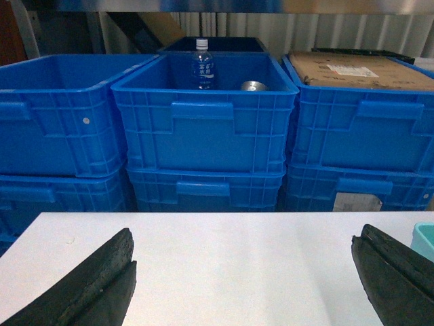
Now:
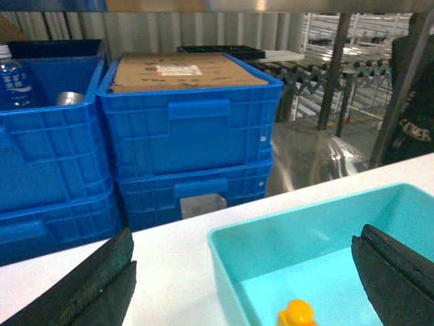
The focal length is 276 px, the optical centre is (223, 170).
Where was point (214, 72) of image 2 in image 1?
[391, 75]
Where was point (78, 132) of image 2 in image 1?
[280, 115]
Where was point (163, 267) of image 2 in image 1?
[335, 249]
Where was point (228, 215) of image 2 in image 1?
[394, 218]
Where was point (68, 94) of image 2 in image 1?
[252, 82]
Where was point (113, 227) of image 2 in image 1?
[275, 204]
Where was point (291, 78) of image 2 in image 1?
out of view
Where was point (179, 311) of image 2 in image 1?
[360, 291]
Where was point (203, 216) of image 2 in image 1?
[366, 214]
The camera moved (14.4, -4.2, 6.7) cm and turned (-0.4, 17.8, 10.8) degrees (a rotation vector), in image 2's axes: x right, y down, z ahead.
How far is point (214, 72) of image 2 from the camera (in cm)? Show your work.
Match in image 1: (391, 75)
Lens distortion: small
Without the rotation = (391, 75) rotated by (0.4, -17.8, -10.8) degrees = (272, 65)
Shift in x = 272 - 214 = 58 px
Pixels from centre = 272 - 223 = 49 px
Depth = (focal length × move right - pixels from centre × move ahead) / shift = (276 × 14.4 - 49 × 6.7) / 58 = (3974.4 - 328.3) / 58 = 3646.1 / 58 = 62.9 cm
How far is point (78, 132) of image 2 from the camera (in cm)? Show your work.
Match in image 1: (280, 115)
Lens distortion: small
Without the rotation = (280, 115) rotated by (0.4, -17.8, -10.8) degrees = (182, 112)
Shift in x = 182 - 78 = 104 px
Pixels from centre = 182 - 223 = -41 px
Depth = (focal length × move right - pixels from centre × move ahead) / shift = (276 × 14.4 - (-41) × 6.7) / 104 = (3974.4 - (-274.7)) / 104 = 4249.1 / 104 = 40.9 cm
